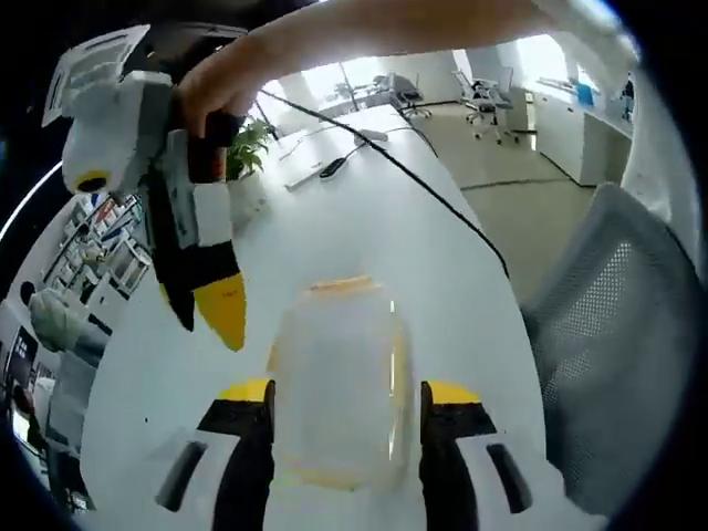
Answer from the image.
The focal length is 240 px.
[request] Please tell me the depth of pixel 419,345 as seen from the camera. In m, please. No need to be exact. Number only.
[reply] 0.24
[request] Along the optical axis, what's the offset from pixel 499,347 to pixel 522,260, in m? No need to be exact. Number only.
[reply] 0.95
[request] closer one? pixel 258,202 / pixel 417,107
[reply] pixel 258,202
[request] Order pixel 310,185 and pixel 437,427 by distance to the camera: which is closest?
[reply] pixel 437,427
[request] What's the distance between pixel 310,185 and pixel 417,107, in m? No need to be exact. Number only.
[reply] 4.39
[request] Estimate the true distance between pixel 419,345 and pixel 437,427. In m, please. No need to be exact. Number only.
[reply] 0.18
